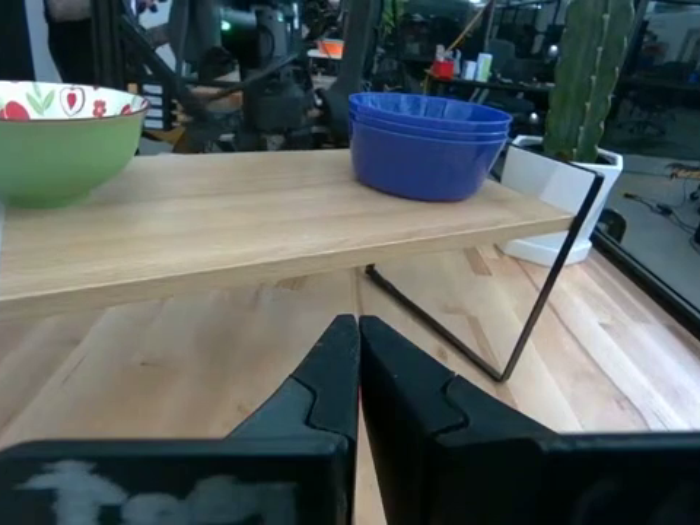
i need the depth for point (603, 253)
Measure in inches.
26.3 in
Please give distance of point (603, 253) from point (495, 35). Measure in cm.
367.1 cm
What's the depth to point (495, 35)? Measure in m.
3.781 m
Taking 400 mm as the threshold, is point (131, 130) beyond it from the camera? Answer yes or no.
no
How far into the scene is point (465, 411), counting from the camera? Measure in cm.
6.4 cm
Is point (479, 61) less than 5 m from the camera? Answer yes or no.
yes
